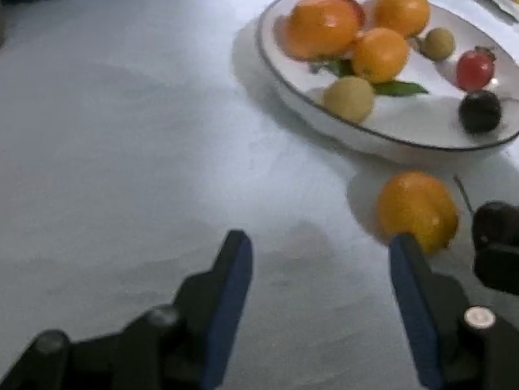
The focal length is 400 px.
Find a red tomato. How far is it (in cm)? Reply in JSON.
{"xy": [475, 69], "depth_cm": 24.1}
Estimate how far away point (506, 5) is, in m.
0.377
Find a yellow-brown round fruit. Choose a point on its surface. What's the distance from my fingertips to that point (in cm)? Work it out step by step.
Where the fingertips would meet: pixel (317, 246), depth ≈ 13.1 cm
Yellow-brown round fruit: pixel (350, 96), depth ≈ 19.6 cm
Ahead = object depth − fingertip depth = 19.6 − 13.1 = 6.5 cm
Right of the fingertips ≈ 1.7 cm
Down from the fingertips ≈ -5.8 cm
Straight-line distance = √(ahead² + right² + down²) = √(6.5² + 1.7² + (-5.8)²) = 8.9 cm
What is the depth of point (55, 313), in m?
0.113
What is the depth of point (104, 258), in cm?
13.5
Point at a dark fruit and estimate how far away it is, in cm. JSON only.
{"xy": [479, 110], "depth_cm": 21.0}
